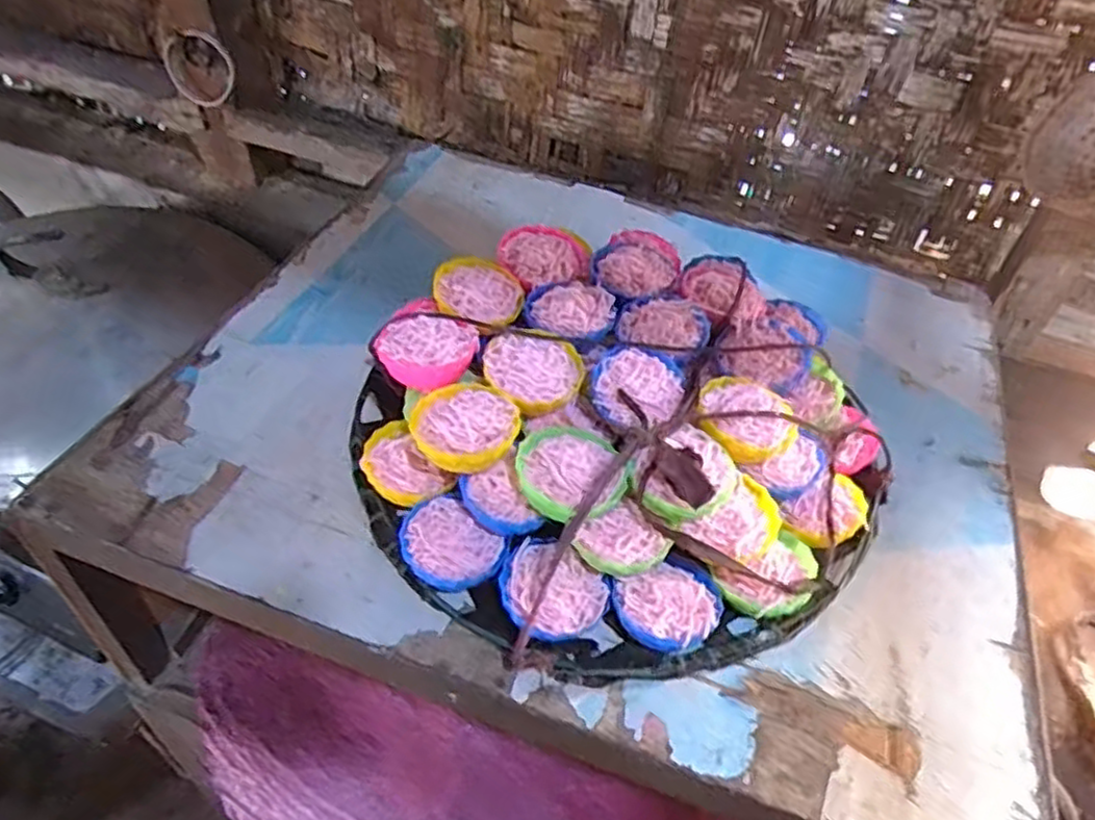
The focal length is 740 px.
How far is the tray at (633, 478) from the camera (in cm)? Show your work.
Edge pixels: (349, 454), (890, 458)
Physical size ~ 35.1 cm
Size in pixels = sqrt((890 - 349)**2 + (458 - 454)**2) = 541 px
Distance from the camera = focal length * physical size / size in pixels = 740 * 35.1 / 541 = 48.0 cm
